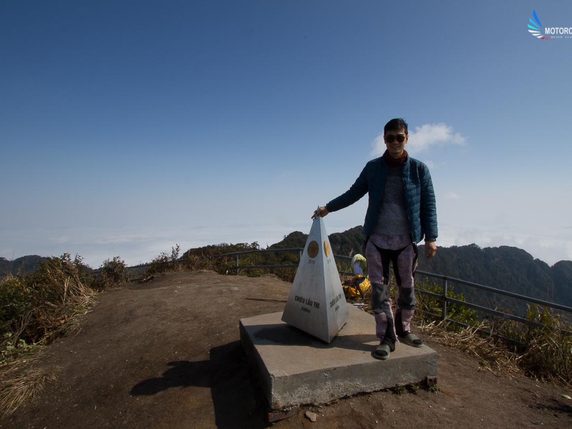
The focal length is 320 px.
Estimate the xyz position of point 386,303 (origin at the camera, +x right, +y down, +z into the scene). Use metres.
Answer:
(0.94, 0.84, 3.02)

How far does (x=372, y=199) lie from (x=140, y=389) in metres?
3.01

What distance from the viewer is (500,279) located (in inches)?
1899

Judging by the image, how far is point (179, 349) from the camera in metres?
3.94

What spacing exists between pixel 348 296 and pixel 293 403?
3939 mm

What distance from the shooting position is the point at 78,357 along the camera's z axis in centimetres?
409

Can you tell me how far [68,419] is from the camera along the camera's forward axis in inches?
115

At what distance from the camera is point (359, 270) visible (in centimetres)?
760

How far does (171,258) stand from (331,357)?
357 inches

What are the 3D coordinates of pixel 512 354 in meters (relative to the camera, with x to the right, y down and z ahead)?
(3.08, 1.92, 4.45)

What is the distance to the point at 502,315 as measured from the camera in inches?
186

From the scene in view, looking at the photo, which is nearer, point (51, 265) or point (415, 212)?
point (415, 212)

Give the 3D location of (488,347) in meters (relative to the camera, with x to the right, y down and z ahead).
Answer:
(2.79, 1.85, 4.50)

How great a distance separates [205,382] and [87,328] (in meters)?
3.00

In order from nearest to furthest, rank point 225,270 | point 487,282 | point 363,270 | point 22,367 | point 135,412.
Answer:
point 135,412, point 22,367, point 363,270, point 225,270, point 487,282

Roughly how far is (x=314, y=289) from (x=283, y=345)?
62 centimetres

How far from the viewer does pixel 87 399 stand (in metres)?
3.18

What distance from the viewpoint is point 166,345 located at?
4094 millimetres

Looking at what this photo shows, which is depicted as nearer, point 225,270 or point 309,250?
point 309,250

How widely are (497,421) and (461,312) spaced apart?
5.71 m

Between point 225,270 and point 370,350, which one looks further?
point 225,270

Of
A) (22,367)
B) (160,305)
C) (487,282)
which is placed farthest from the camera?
(487,282)

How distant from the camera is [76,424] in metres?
2.85
